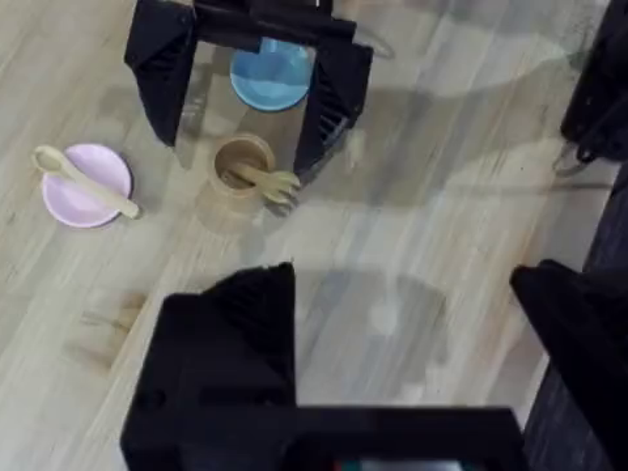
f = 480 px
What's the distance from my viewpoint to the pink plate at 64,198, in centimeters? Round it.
approx. 43cm
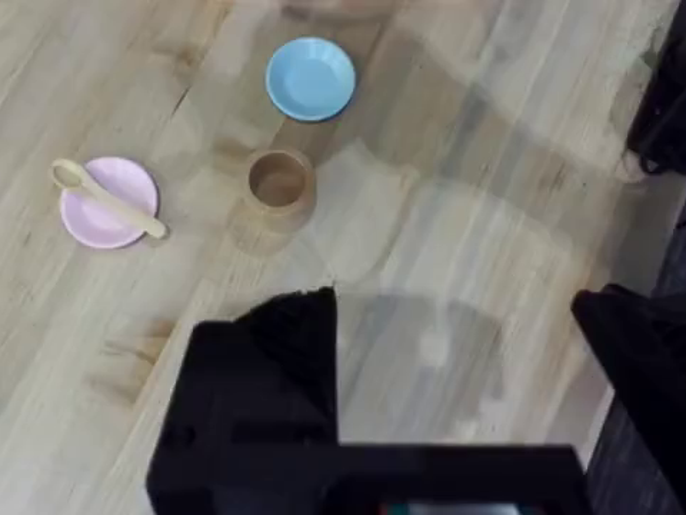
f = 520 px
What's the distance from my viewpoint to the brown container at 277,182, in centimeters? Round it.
approx. 43cm
